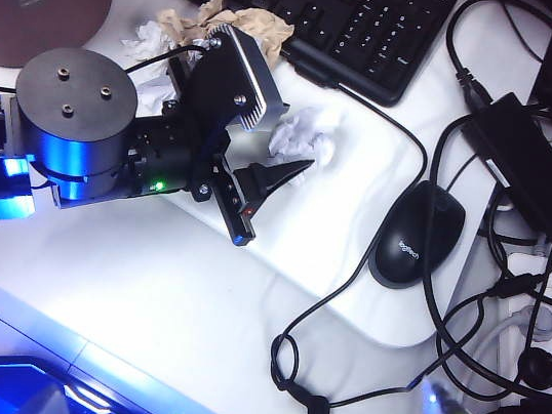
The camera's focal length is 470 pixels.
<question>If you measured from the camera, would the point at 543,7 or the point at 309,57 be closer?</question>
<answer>The point at 309,57</answer>
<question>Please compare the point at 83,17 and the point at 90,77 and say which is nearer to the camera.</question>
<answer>The point at 90,77</answer>
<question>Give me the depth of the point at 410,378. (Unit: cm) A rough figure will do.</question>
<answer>~45 cm</answer>
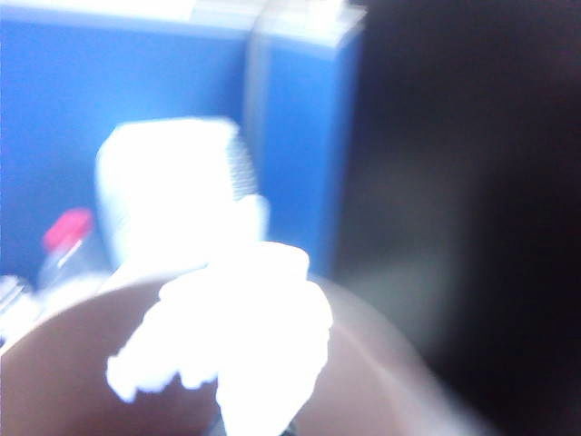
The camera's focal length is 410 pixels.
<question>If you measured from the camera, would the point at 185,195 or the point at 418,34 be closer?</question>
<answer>The point at 418,34</answer>
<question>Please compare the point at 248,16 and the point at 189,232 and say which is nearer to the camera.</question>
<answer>The point at 189,232</answer>
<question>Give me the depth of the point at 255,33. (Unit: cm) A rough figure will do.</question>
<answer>~65 cm</answer>
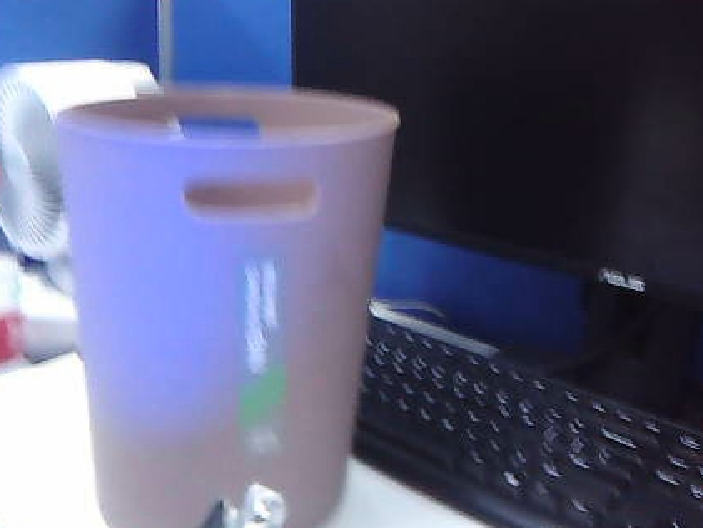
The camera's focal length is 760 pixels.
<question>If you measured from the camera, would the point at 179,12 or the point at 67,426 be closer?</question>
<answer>The point at 67,426</answer>
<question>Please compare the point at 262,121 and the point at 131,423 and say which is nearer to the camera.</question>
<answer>The point at 131,423</answer>
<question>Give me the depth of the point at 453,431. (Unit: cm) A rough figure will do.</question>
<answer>~55 cm</answer>
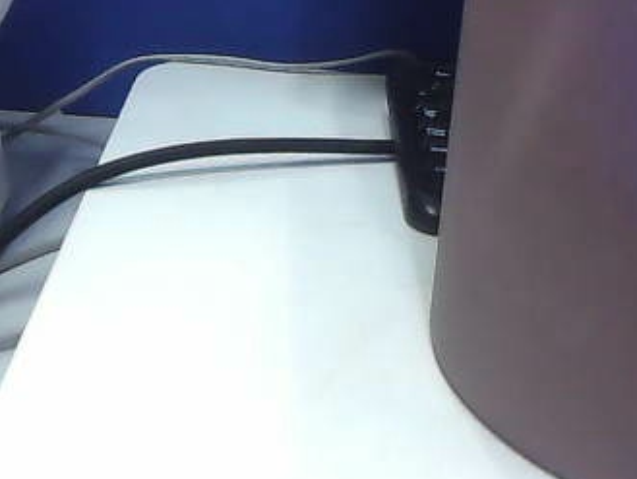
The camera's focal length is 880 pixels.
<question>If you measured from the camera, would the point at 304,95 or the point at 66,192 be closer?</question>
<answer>The point at 66,192</answer>
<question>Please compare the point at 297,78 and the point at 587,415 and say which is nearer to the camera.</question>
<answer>The point at 587,415</answer>
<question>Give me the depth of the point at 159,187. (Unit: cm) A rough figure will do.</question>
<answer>~43 cm</answer>
